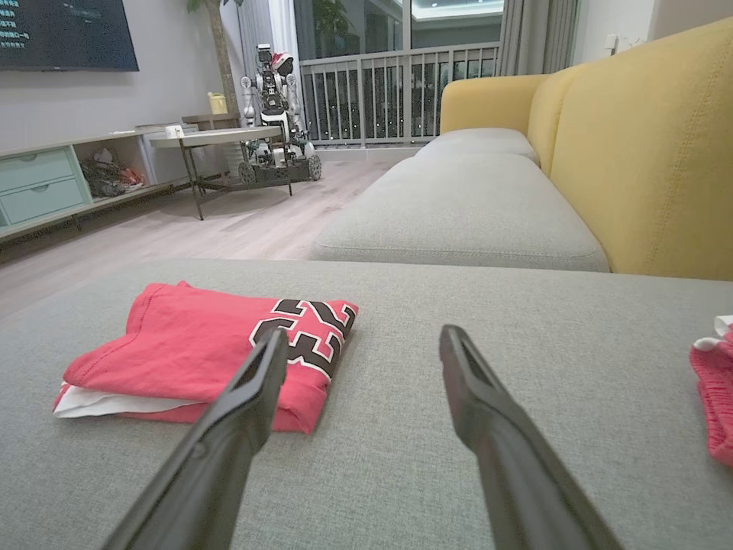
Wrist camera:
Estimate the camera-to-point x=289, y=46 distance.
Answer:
Point x=289, y=46 sits about 3.956 m away.
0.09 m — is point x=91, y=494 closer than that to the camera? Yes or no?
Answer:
no
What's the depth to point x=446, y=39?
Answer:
The depth is 3.721 m.
